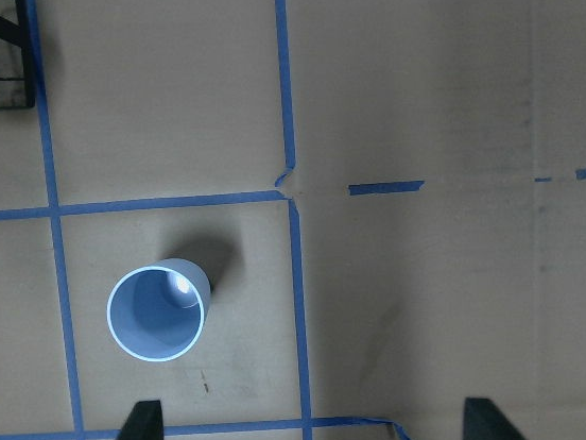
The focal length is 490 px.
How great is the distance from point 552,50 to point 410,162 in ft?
0.555

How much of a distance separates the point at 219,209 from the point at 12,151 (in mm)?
213

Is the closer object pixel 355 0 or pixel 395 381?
pixel 355 0

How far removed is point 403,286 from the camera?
49.7 cm

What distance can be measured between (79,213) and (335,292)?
270 mm

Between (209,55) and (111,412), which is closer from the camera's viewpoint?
(209,55)

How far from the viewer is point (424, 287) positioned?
0.497m

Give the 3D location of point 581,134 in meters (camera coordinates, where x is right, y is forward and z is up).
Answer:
(0.279, 0.483, 0.083)

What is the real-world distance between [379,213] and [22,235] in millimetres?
359

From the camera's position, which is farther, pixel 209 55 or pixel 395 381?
pixel 395 381

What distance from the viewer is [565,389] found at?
0.509 metres

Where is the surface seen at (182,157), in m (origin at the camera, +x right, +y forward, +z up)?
(-0.109, 0.482, 0.061)

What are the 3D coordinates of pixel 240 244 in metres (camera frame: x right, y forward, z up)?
(-0.053, 0.492, -0.025)

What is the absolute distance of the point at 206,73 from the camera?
0.474 metres

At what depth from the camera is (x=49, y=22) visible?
18.38 inches

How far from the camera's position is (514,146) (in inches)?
19.04

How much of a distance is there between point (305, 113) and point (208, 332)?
24.1 cm

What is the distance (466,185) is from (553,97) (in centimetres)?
11.6

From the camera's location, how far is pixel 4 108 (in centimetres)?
46.9

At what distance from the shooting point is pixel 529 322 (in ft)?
1.646

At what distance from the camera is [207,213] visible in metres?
0.488
